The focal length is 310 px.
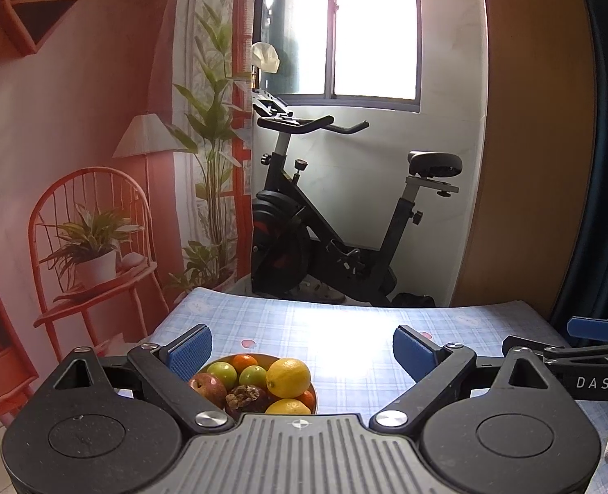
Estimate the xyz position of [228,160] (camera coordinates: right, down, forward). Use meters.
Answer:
(-0.282, -0.327, 1.098)

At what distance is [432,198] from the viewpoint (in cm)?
127.4

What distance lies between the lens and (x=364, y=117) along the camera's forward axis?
1296mm

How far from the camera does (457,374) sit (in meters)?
0.07

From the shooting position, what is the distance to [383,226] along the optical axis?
1.43 metres

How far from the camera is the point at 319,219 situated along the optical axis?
49.51 inches

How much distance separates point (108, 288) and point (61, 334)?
0.21 metres

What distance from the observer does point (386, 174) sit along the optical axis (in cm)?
134.6

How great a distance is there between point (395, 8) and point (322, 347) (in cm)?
162.4

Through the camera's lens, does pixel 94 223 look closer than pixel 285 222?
Yes

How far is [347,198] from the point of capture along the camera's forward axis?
1470mm

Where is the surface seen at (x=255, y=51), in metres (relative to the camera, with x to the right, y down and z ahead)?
(-0.266, -1.077, 1.426)

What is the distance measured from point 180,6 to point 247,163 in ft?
2.23

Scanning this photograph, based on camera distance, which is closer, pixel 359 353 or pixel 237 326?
pixel 359 353

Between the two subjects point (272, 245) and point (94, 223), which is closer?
point (94, 223)

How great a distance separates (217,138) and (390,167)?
76.5cm

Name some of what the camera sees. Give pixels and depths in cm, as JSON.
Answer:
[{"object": "red apple", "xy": [207, 389], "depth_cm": 35.3}, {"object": "blue checked tablecloth", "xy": [348, 327], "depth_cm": 59.2}]

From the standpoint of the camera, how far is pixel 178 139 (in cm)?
87.2
